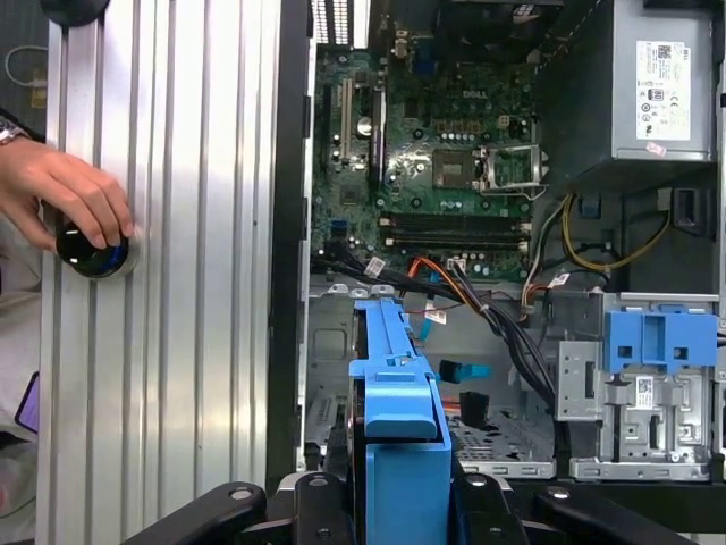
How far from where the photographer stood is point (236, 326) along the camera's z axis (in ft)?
1.65

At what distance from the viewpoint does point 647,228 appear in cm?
45.0

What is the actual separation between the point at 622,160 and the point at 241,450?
0.47 m

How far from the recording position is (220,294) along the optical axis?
499 millimetres

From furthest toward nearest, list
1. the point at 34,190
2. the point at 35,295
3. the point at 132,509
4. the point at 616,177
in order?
the point at 35,295 > the point at 132,509 > the point at 34,190 > the point at 616,177

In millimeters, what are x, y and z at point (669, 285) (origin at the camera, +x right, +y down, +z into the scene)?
(279, 7, 402)

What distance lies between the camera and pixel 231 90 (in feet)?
1.66

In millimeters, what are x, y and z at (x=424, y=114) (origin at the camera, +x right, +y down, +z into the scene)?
(70, -176, 484)

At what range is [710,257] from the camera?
1.142 ft

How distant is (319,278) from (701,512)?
0.37 meters

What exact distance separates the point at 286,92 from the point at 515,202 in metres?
0.28

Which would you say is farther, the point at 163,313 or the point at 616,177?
the point at 163,313

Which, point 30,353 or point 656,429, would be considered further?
point 30,353

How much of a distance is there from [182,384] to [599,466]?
0.41 metres

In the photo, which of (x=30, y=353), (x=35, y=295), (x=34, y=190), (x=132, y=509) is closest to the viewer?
(x=34, y=190)

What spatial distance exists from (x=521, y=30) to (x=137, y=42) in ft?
1.35

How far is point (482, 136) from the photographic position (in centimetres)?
48.6

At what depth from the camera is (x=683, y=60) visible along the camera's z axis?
348mm

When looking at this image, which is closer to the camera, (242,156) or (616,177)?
(616,177)

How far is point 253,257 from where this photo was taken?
502 millimetres

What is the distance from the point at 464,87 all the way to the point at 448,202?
0.13m

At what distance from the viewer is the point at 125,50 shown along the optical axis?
50.4 centimetres

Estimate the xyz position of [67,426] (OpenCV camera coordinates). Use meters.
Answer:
(-0.324, 0.164, 0.492)
